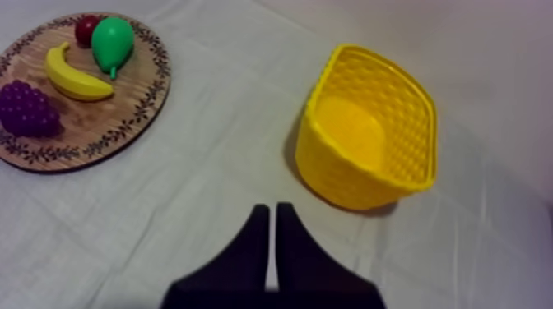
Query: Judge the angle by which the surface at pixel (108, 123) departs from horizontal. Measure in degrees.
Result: 12°
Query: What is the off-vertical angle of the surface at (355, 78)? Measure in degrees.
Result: 6°
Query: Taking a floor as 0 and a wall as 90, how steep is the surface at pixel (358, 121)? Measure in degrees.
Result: 3°
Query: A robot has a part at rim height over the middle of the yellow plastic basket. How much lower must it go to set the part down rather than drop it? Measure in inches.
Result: 4.1 in
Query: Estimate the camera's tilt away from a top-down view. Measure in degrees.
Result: 36°
